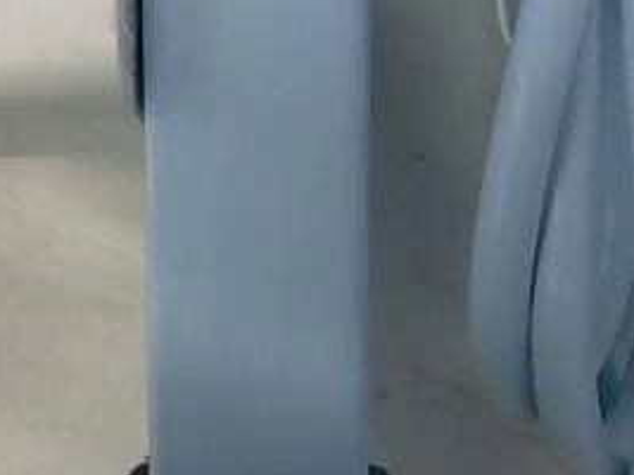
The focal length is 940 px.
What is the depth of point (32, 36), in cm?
9.1
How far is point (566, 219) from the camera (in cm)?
11.4
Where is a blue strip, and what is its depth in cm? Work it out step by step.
Position in the image: (255, 243)
Opposite edges: (147, 282), (366, 282)
Size in pixels = 366 - 147 = 219 px
Actual size ≈ 2.4 cm
Depth = focal length * actual size / size in pixels = 940 * 2.4 / 219 = 10.3 cm
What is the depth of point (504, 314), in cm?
11.7
